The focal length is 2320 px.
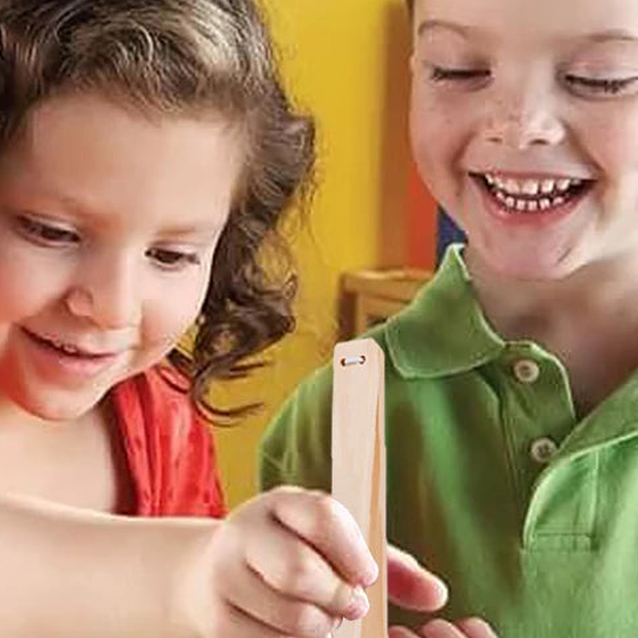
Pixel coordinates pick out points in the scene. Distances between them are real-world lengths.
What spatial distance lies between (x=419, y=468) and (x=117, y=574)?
44cm

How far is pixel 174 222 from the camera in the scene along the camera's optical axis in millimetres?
1227

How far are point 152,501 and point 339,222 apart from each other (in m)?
1.87

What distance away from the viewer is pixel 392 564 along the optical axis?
3.46 feet

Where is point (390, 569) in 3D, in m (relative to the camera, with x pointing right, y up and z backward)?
(0.03, -0.12, -1.06)

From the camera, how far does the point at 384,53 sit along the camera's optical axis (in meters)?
3.29

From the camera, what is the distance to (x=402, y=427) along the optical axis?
4.72ft

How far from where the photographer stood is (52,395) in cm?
131

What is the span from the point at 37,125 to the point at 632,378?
39 centimetres

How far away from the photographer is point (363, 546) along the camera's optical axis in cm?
92

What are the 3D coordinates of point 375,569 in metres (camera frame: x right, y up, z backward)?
(0.02, -0.10, -0.92)

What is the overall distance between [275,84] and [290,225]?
208 millimetres

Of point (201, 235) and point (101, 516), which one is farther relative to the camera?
point (201, 235)

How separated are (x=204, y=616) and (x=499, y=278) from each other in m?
0.51

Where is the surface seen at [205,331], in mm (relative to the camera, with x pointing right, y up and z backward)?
(-71, -8, -1445)

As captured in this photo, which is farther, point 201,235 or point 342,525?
point 201,235

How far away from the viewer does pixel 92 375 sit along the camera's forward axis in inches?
51.0

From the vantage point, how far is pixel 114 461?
1.42 m

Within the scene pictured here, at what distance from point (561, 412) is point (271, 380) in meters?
1.79

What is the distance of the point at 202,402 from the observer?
1501 mm

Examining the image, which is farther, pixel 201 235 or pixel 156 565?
pixel 201 235
